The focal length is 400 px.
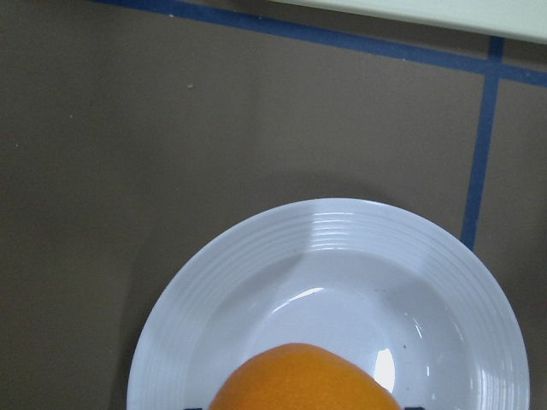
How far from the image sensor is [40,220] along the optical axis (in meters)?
0.242

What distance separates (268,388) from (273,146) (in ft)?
0.500

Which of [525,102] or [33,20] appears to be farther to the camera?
[525,102]

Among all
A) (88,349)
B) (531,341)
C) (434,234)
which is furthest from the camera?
(531,341)

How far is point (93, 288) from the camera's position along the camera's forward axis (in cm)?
24.3

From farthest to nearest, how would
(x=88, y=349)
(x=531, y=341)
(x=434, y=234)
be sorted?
(x=531, y=341) > (x=88, y=349) > (x=434, y=234)

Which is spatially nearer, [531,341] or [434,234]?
[434,234]

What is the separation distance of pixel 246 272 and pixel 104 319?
0.319 ft

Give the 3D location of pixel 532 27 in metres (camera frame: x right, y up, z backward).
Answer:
(0.170, 0.118, -0.258)

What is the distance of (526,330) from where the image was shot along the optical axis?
0.861 ft

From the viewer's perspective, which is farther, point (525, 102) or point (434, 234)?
point (525, 102)

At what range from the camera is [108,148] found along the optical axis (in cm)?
24.4

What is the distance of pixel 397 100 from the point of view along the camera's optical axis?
0.256 meters

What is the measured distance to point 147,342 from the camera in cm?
20.9

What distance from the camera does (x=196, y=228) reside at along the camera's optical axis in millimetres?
247

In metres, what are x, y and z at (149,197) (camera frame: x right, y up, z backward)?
(-0.077, 0.006, -0.246)

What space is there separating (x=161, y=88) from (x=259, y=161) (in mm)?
76

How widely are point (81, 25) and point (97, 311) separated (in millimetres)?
176

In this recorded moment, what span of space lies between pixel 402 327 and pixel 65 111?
247 millimetres

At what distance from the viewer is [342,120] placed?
0.254 m

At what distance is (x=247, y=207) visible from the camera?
0.819 feet

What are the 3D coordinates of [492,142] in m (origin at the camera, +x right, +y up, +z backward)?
(0.144, 0.042, -0.260)

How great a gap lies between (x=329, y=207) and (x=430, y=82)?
0.116m
